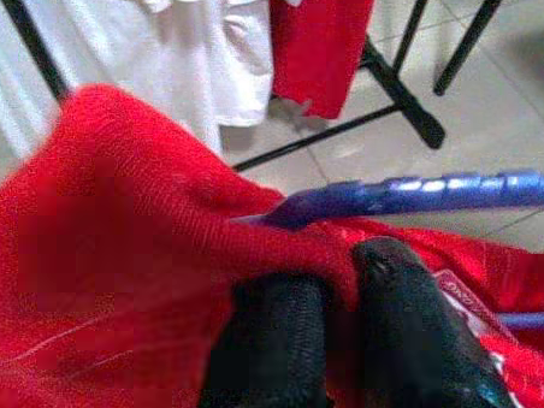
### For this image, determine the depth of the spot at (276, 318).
About 6.5 centimeters.

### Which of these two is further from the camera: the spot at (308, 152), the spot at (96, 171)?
The spot at (308, 152).

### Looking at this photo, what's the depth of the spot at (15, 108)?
About 78.7 centimeters.

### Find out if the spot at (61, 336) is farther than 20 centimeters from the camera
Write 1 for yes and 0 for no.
0

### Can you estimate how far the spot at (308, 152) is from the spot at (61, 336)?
About 89.6 centimeters.

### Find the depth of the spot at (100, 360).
About 12.2 centimeters.

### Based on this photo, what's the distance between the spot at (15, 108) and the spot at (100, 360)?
About 78.1 centimeters.

